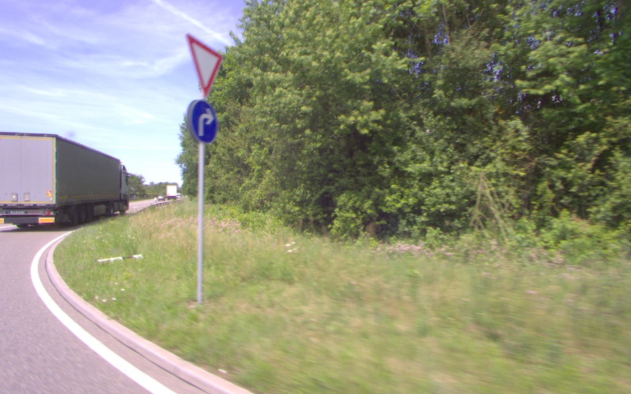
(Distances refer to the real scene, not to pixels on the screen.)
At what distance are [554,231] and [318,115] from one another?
6.96m

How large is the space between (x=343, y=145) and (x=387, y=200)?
2198mm

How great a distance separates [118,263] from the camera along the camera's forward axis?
8287 millimetres

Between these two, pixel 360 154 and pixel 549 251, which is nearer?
pixel 549 251

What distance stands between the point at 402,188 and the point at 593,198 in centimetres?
509

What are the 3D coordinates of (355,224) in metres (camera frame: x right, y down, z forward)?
(1.21, 0.79, 11.77)

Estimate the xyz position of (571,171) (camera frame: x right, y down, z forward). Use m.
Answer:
(6.34, -0.60, 9.71)

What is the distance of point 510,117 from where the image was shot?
11100 millimetres

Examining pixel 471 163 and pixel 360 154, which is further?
pixel 360 154

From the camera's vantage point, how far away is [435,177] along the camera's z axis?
11.8 metres

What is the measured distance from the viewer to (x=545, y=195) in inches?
449

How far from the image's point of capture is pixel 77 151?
18963 mm

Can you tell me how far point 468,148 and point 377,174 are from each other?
9.08ft

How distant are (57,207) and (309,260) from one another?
1466cm

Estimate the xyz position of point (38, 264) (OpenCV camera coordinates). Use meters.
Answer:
(-6.22, 1.46, 8.72)

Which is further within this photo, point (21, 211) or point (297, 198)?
point (21, 211)

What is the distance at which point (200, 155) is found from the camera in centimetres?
4146

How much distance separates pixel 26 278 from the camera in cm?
727

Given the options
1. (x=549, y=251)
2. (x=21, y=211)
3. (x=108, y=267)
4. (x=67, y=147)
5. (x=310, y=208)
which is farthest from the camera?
(x=67, y=147)

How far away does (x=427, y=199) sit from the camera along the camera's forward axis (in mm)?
10568

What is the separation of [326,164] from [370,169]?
4.75ft

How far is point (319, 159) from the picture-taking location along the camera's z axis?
12765mm

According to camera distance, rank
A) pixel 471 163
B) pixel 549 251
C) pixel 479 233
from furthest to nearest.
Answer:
pixel 471 163, pixel 479 233, pixel 549 251
